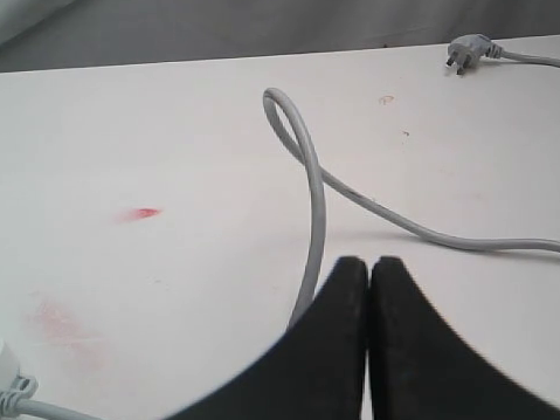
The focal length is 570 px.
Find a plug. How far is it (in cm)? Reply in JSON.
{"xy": [468, 49], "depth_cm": 60.4}
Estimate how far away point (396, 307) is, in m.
0.09
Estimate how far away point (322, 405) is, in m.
0.06
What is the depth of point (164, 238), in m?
0.42
